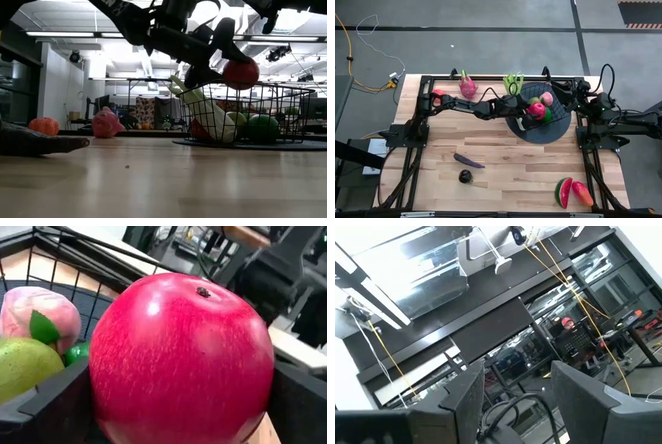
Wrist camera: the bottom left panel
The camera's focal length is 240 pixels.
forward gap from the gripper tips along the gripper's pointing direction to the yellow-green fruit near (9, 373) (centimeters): 5.8
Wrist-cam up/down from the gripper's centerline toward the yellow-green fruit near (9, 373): down
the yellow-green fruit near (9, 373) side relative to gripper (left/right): left
